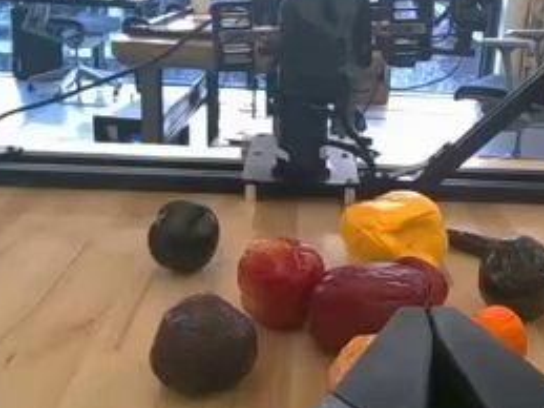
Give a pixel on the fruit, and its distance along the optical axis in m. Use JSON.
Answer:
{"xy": [280, 280], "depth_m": 0.465}

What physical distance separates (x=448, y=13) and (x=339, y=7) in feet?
0.32

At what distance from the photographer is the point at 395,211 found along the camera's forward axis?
1.738ft

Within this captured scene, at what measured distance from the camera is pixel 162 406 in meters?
0.40

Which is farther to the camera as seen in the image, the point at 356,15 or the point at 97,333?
the point at 356,15

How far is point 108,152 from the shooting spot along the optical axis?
851 millimetres

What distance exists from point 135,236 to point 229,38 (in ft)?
0.66

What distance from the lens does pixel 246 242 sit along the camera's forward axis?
2.067 feet

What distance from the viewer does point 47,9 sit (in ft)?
12.48

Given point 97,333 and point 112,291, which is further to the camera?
point 112,291

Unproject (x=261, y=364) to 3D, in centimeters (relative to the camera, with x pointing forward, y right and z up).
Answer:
(44.0, -0.5, -10.3)

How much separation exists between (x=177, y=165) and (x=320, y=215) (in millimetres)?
196

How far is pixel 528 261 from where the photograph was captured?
0.47 m

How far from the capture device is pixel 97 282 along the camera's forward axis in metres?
0.55

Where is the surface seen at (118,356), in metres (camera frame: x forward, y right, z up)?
(0.451, -0.095, -0.098)

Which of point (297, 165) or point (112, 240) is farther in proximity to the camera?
point (297, 165)

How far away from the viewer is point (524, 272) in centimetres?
47.3

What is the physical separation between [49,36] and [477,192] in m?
3.49
